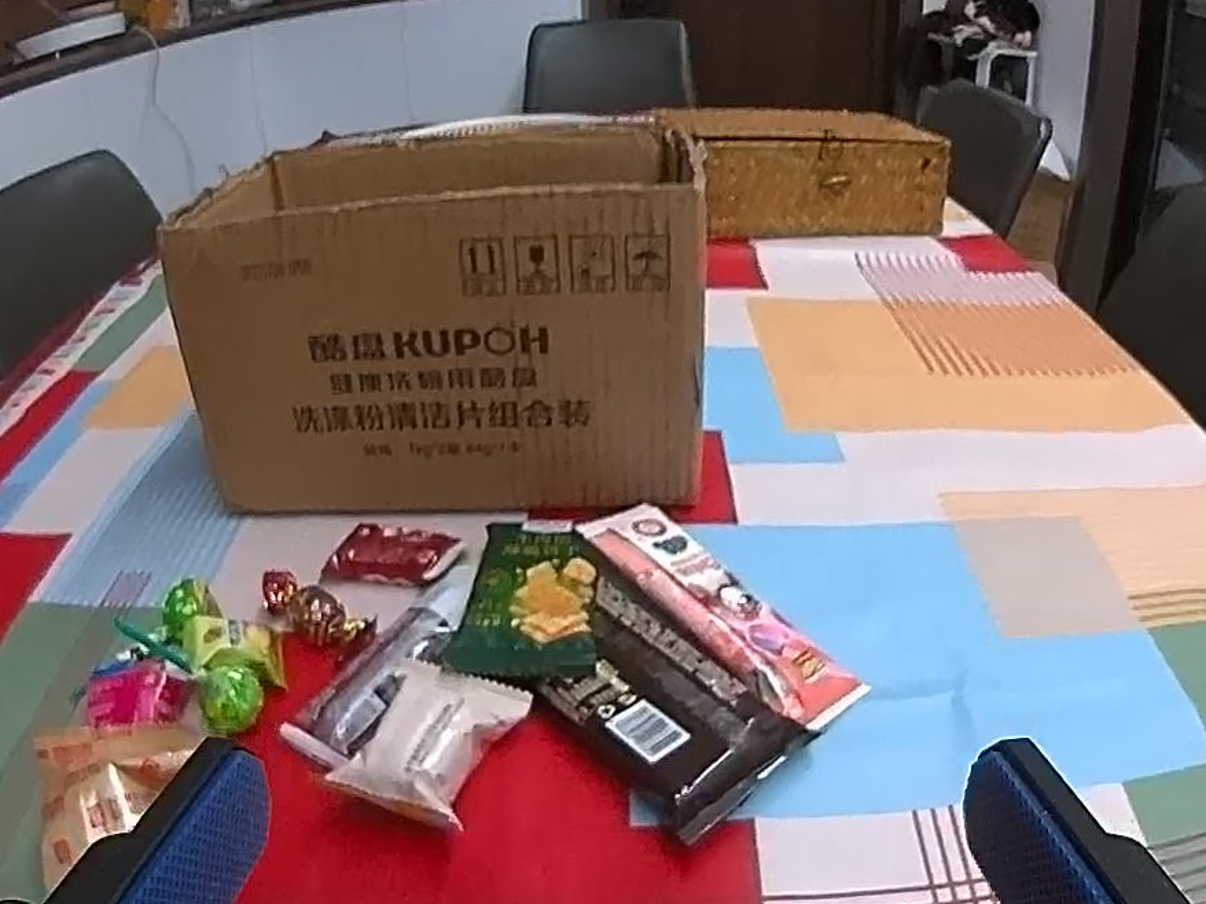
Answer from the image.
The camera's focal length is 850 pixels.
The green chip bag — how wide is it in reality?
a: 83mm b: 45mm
b
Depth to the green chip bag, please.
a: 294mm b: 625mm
a
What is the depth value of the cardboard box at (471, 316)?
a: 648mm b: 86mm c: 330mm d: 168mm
c
